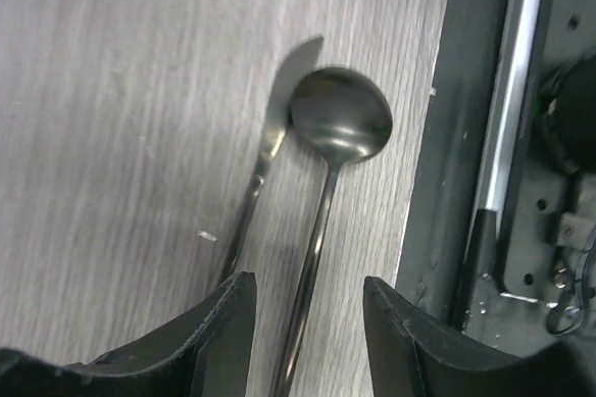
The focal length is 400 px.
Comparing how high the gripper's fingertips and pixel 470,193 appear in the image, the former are lower.
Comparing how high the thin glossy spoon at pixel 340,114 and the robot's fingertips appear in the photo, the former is higher.
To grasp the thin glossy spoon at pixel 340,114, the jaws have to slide right.
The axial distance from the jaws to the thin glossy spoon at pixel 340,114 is 0.082 meters.
